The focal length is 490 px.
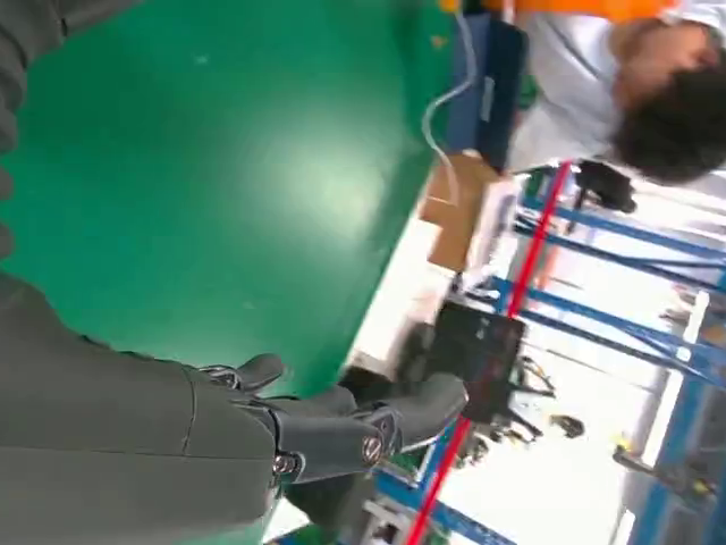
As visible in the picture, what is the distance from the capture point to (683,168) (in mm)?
845

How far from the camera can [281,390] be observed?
0.670 m

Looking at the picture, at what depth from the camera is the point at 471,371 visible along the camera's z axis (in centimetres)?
179.8

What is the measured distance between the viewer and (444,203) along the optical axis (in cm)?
91.4

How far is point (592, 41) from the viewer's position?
94.1 centimetres

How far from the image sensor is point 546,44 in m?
1.012

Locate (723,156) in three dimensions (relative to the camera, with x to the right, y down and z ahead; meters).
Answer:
(0.584, -0.189, 0.813)

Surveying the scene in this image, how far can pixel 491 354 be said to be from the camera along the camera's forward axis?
1.795 m

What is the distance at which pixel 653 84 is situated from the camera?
86.0cm

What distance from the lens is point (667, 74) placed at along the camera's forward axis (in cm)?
84.6

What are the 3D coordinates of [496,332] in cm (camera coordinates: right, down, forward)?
(48.0, 21.5, 179.1)
